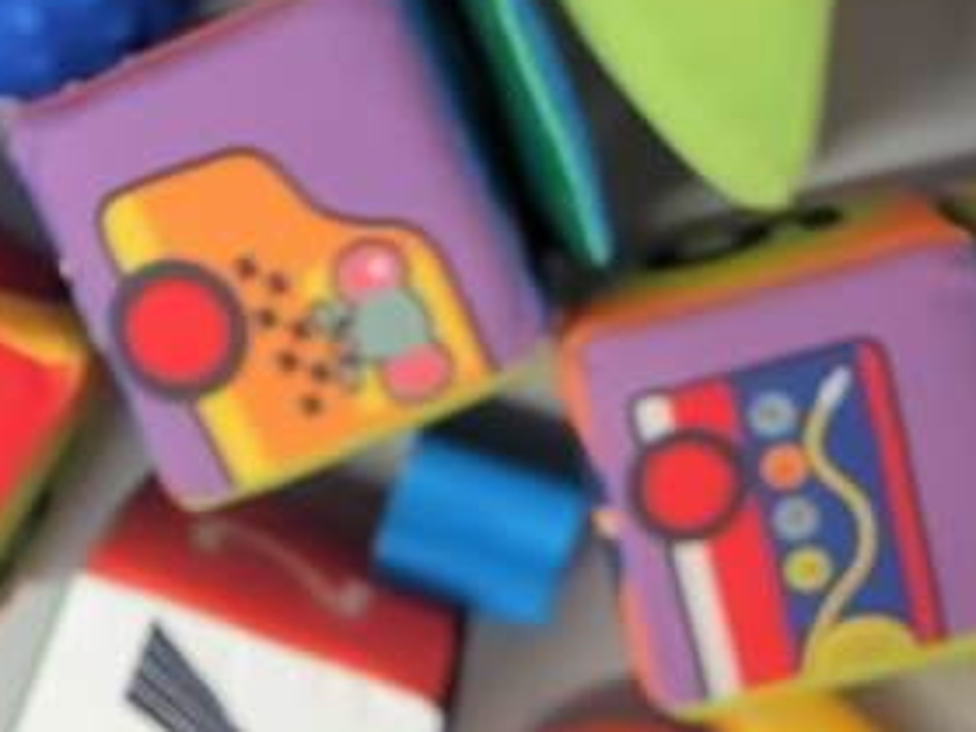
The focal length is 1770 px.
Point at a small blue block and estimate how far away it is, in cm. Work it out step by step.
Position in the image: (484, 530)
Endpoints: (390, 498), (572, 561)
Size in the image = √((572 - 390)² + (561 - 498)²) = 193 px
True size ≈ 4.2 cm
Depth = focal length × true size / size in the image = 1770 × 4.2 / 193 = 38.5 cm
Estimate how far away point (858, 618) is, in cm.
33.8
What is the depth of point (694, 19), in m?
0.306
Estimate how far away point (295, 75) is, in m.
0.307
